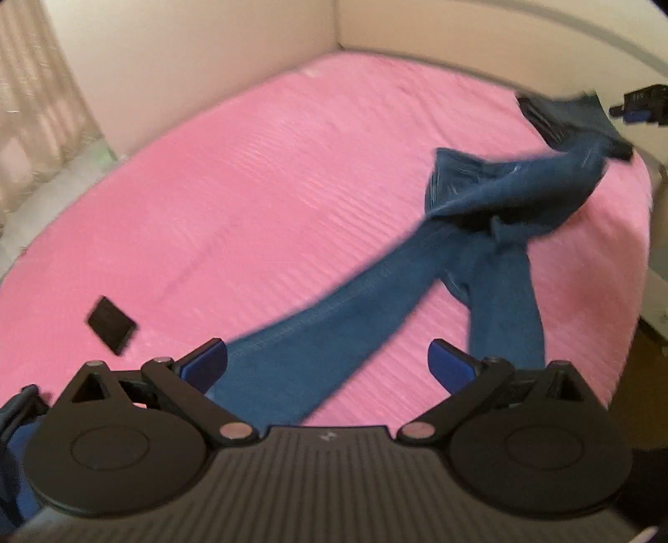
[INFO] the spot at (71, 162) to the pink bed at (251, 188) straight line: 152 cm
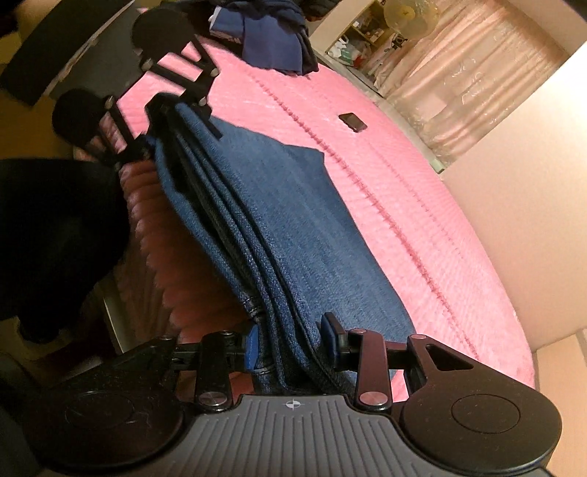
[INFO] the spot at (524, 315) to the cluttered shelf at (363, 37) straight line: 249 cm
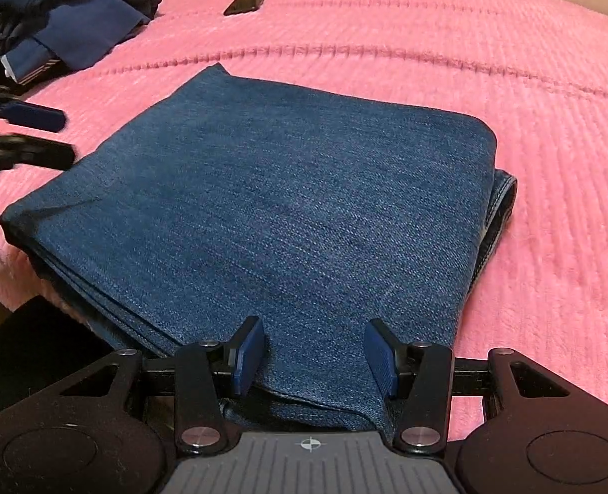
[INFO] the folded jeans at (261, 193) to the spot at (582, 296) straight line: 19 cm
